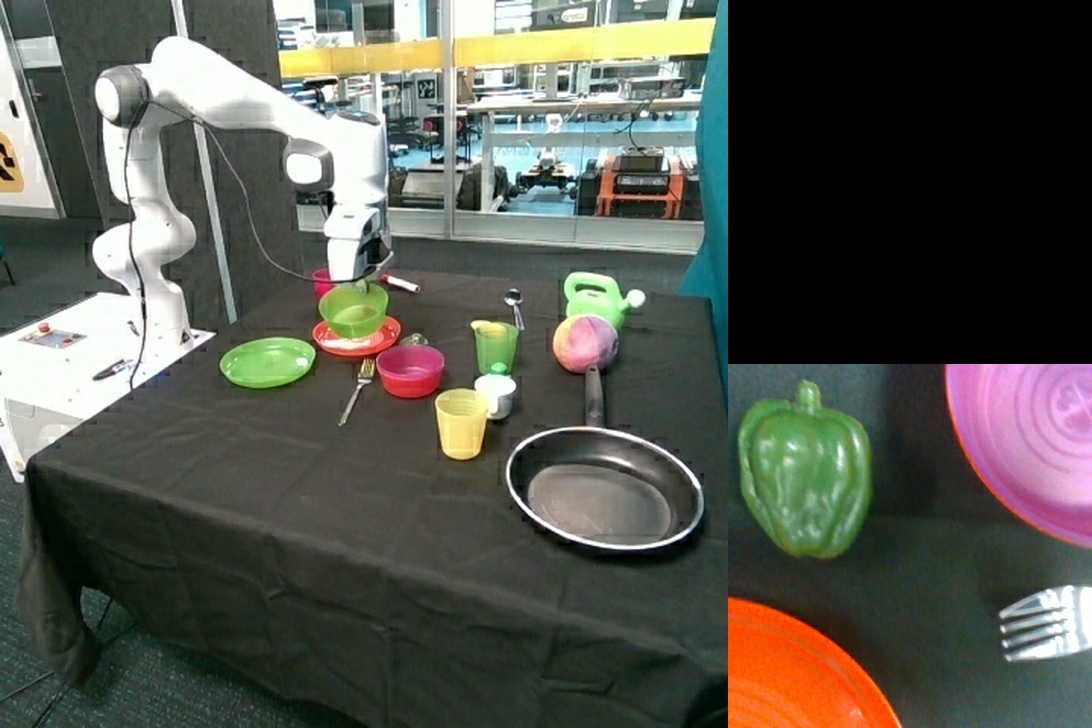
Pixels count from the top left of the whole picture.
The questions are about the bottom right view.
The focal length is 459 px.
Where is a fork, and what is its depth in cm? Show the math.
Location: (1065, 623)
Edges: (1071, 585), (1084, 650)
Apparent size = √((1084 - 1071)² + (650 - 585)²) = 66 px
Physical size ≈ 2.9 cm
Distance = focal length · physical size / apparent size = 459 · 2.9 / 66 = 20.2 cm
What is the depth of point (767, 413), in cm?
17.2
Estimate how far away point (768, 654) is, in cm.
20.3
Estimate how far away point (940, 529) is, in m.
0.204
